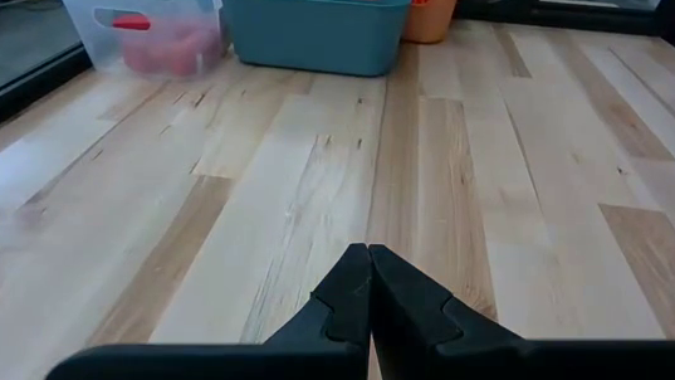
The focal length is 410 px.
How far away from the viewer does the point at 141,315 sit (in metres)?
0.20

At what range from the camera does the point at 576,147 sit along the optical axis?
1.126ft

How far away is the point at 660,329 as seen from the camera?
214mm

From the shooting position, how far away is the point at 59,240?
23.8cm

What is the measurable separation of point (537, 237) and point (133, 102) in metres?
0.36

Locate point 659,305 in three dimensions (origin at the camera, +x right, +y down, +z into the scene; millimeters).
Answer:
(176, 63, 224)

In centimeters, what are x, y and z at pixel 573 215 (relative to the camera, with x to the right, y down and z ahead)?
(16.0, 1.7, 27.7)

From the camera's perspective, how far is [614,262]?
0.25 metres

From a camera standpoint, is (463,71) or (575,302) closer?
(575,302)

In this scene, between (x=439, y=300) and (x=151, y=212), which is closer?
(x=439, y=300)

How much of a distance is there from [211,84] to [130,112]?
0.275ft

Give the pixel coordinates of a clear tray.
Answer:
(111, 14)

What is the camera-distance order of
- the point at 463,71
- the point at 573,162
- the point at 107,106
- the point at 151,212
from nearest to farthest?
the point at 151,212 → the point at 573,162 → the point at 107,106 → the point at 463,71

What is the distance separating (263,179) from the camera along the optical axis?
293 mm

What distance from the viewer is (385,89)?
414mm

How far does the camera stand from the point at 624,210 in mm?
283

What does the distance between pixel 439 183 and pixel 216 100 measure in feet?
0.73

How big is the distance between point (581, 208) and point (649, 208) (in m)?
0.05
